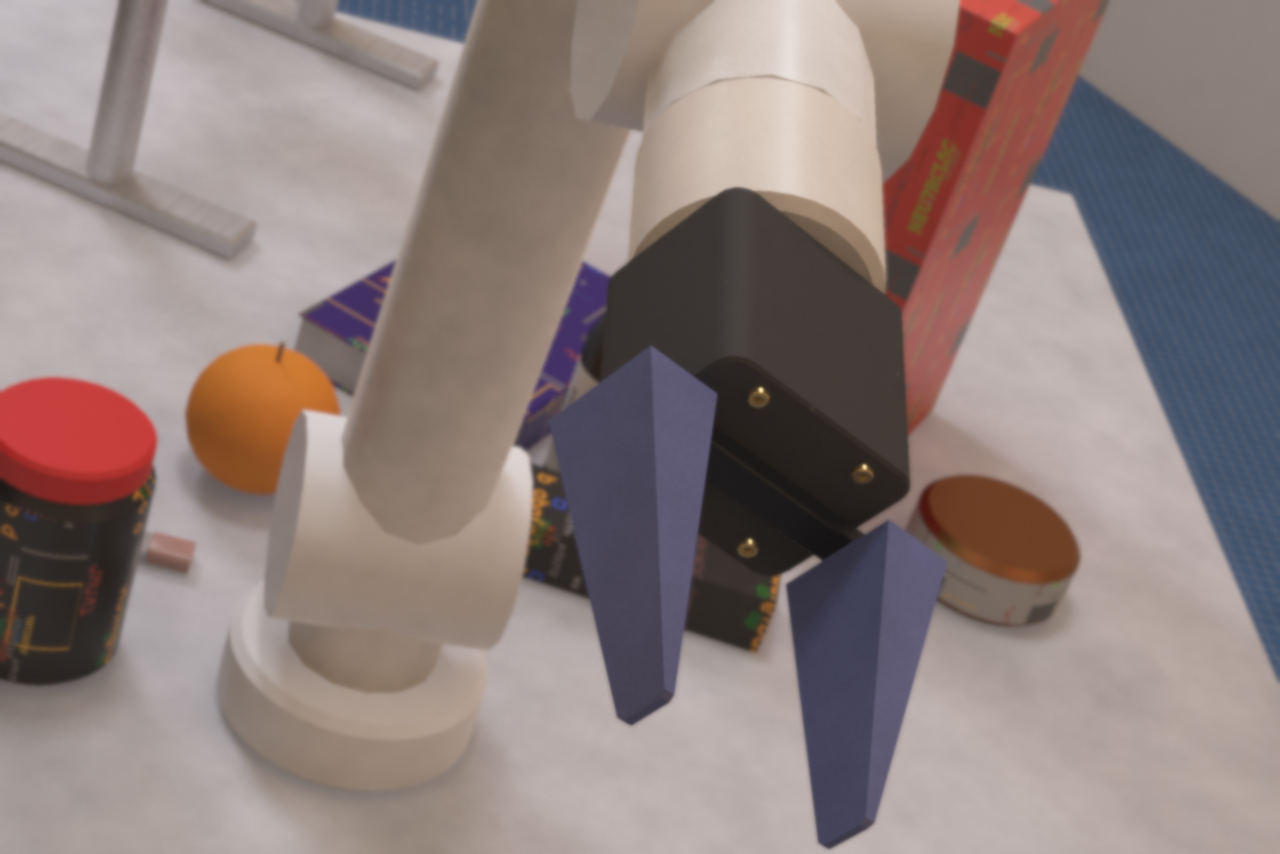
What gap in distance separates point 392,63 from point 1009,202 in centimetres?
43.0

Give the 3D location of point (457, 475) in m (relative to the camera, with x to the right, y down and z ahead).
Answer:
(-0.067, 0.018, 0.884)

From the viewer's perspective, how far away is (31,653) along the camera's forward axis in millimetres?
930

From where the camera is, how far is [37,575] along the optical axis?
0.909m

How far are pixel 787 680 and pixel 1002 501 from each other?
180 mm

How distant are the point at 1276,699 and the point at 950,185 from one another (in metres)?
0.323

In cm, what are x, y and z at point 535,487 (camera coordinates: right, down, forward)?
(-4.8, 2.8, 110.6)

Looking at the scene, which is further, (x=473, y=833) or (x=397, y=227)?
(x=397, y=227)

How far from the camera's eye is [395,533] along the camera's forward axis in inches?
35.48

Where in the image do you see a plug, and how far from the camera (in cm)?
[167,551], 102.6 cm

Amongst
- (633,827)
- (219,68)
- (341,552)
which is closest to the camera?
(341,552)

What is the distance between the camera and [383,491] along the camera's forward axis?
891 millimetres

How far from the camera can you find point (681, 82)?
24.42 inches

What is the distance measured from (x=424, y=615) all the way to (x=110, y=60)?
1.435 ft

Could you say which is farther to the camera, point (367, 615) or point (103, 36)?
point (103, 36)

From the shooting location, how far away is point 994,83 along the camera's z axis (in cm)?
105.3

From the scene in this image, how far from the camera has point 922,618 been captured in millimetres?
548

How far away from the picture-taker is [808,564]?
117.6 cm
